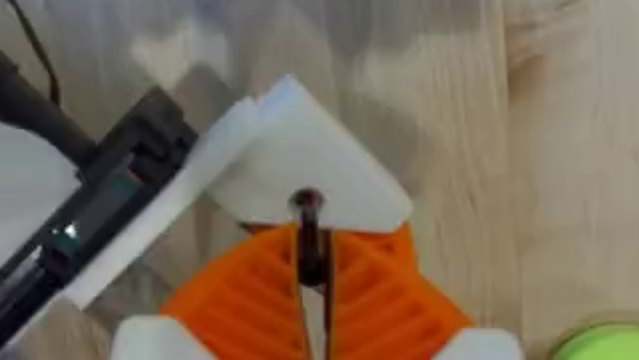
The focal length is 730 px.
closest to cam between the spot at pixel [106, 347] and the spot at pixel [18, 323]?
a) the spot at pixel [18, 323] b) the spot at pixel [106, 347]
a
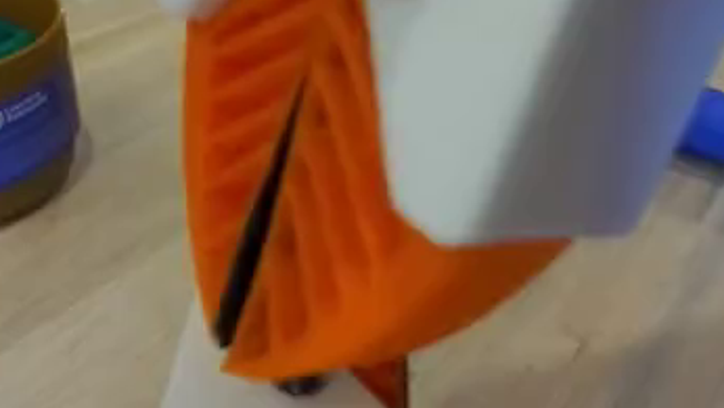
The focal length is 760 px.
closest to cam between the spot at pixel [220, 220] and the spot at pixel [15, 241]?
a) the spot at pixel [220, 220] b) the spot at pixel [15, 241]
a
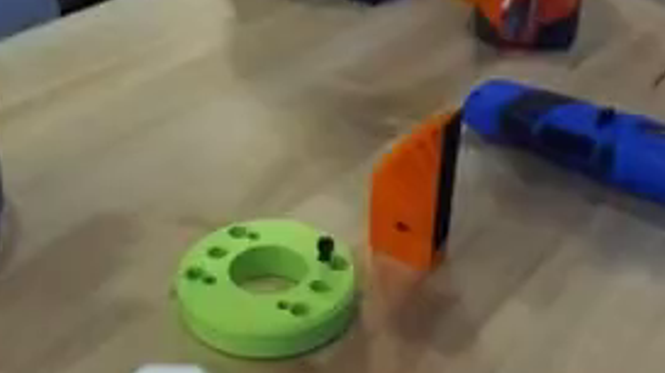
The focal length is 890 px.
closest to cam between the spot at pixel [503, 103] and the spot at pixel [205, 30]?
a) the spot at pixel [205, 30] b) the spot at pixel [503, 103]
b
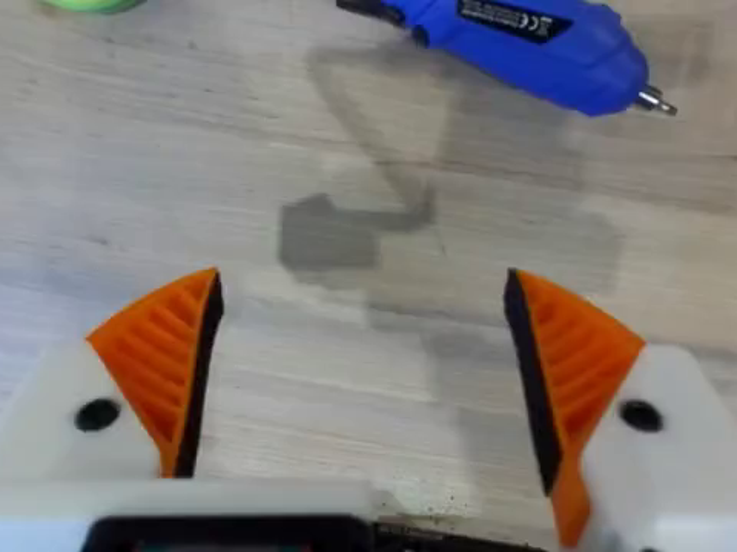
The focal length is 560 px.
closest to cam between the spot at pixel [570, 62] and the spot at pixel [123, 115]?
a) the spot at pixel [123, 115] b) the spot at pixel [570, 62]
b
